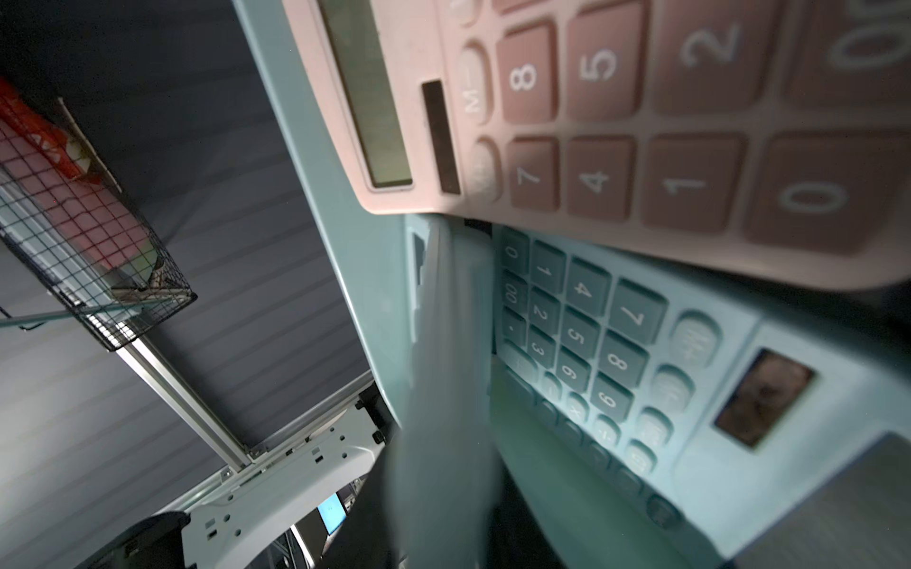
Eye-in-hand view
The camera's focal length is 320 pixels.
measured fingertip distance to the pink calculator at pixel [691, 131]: 9.6 cm
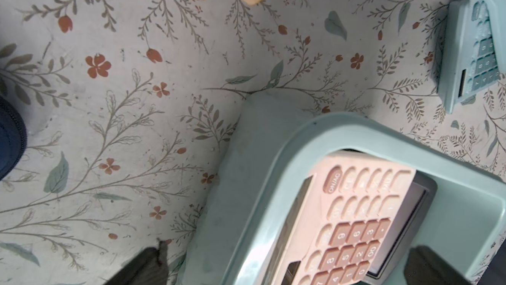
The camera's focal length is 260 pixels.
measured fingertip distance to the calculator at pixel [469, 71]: 33.1 cm
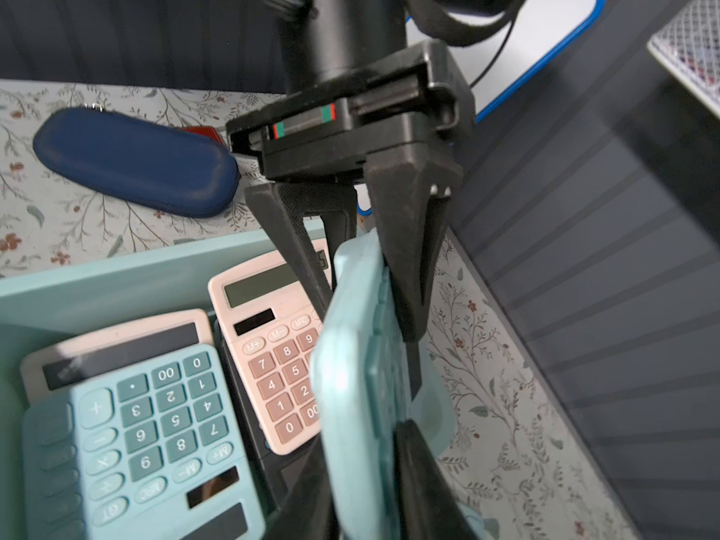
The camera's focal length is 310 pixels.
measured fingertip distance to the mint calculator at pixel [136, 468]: 21.0 cm
